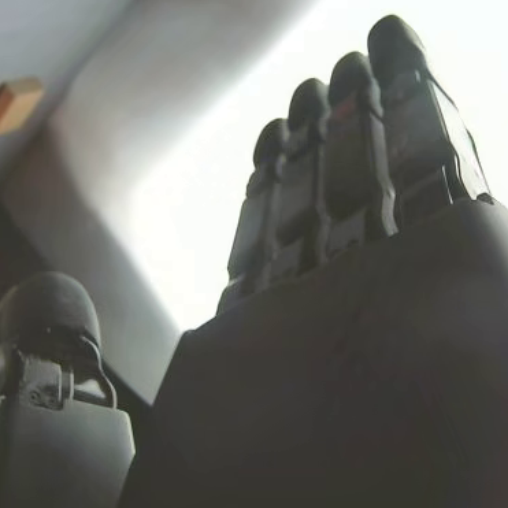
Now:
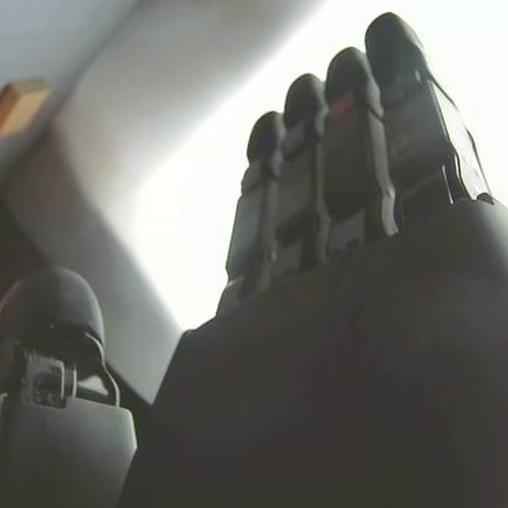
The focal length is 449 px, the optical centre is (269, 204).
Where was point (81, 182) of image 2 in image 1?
[78, 182]
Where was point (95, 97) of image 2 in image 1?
[90, 97]
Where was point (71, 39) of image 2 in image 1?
[66, 37]
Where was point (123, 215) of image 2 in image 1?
[121, 215]
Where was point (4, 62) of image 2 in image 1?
out of view
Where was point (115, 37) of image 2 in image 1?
[110, 36]
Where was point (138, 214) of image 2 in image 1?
[135, 213]
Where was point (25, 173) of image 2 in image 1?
[21, 173]
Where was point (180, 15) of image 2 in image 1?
[174, 14]
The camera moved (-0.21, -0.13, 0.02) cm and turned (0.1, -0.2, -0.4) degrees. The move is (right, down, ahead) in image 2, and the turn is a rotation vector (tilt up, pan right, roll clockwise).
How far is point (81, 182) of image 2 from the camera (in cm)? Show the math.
Same point in image 1: (78, 182)
Lens distortion: small
Without the rotation = (78, 182) rotated by (-0.1, 0.2, 0.4) degrees = (80, 181)
Parallax in x = 80 − 81 = -1 px, too small to triangulate
Estimated depth ≈ 51.8 cm
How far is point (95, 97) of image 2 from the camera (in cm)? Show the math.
Same point in image 1: (90, 97)
Lens distortion: small
Without the rotation = (90, 97) rotated by (-0.1, 0.2, 0.4) degrees = (93, 97)
Parallax in x = 93 − 95 = -2 px, too small to triangulate
Estimated depth ≈ 45.0 cm
